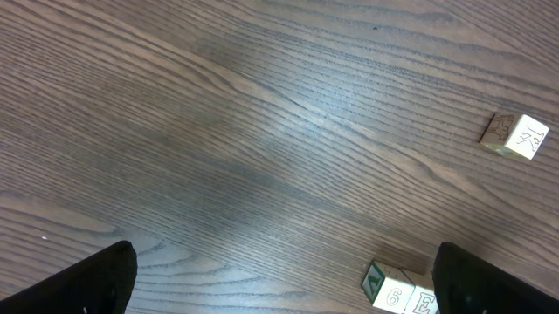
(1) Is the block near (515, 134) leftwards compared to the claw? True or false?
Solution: False.
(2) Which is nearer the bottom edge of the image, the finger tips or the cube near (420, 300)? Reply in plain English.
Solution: The cube near (420, 300) is nearer the bottom of the image than the finger tips.
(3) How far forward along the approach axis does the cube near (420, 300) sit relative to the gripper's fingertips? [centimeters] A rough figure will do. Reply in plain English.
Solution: The approach depth from the fingertips to the cube near (420, 300) is about 10 centimeters.
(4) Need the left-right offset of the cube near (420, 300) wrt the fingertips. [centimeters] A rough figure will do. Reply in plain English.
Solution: Lining my fingers up with the cube near (420, 300) takes a sideways move of 13 centimeters right.
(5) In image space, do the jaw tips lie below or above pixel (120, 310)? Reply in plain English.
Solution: In the picture, the jaw tips are above pixel (120, 310).
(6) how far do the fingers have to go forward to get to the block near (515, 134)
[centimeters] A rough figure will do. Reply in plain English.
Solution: Along where the gripper points, the separation between its tips and the block near (515, 134) is 15 centimeters.
